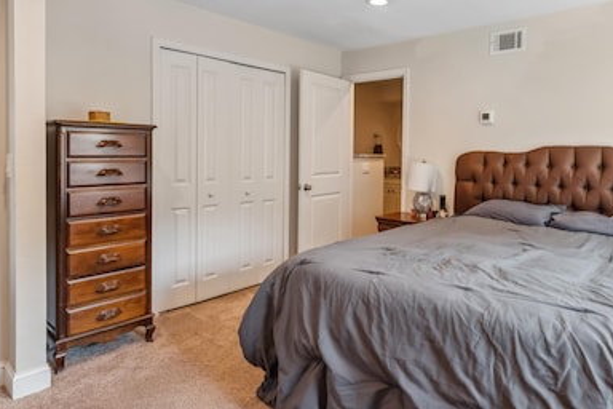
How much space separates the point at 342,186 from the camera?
445 centimetres

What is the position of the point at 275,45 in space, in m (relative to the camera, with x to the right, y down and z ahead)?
(-0.27, -1.54, 3.91)

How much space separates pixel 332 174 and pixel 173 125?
164cm

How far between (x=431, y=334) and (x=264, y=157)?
2.81 metres

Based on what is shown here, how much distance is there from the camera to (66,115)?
2957 millimetres

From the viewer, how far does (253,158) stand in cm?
389

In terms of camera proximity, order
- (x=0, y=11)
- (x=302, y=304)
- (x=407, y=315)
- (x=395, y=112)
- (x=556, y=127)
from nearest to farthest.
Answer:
(x=407, y=315) < (x=302, y=304) < (x=0, y=11) < (x=556, y=127) < (x=395, y=112)

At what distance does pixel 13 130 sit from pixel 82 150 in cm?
32

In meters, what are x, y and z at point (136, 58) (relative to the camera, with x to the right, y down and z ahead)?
(-1.19, -1.09, 3.18)

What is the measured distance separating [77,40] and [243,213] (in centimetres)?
178

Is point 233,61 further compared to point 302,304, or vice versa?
point 233,61

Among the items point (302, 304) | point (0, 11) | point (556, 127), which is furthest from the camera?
point (556, 127)

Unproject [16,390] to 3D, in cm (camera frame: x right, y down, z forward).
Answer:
(-139, 90, 248)

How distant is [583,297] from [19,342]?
2679 mm

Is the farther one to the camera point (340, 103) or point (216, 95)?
point (340, 103)

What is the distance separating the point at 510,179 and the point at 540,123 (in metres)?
0.52

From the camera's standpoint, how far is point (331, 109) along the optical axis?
166 inches

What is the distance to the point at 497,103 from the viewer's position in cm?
320

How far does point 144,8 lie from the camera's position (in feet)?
10.4

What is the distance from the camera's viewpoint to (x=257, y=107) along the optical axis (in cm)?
387

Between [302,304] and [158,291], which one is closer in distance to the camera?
[302,304]

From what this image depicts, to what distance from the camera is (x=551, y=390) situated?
1155 millimetres

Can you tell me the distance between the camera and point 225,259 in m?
3.86
